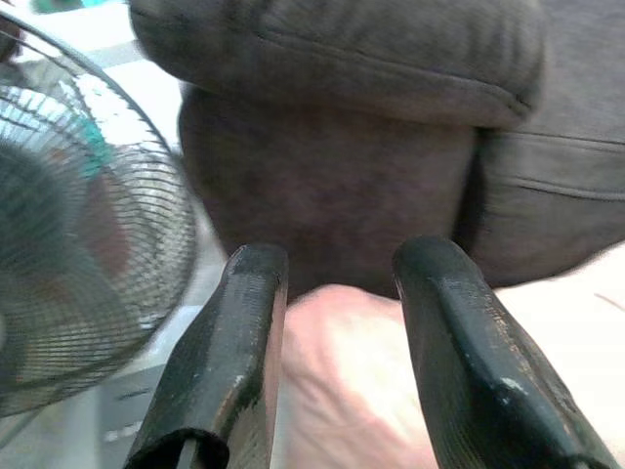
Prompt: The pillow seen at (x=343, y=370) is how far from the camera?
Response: 0.298 meters

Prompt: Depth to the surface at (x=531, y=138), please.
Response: 0.299 meters

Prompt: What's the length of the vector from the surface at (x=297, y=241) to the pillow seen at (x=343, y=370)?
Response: 0.109 meters

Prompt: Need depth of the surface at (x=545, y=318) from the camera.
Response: 0.318 meters

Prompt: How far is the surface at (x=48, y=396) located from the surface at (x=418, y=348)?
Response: 0.360 meters

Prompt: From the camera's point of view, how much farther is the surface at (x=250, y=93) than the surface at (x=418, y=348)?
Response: 0.135 meters

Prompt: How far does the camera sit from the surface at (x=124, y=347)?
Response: 0.334 meters

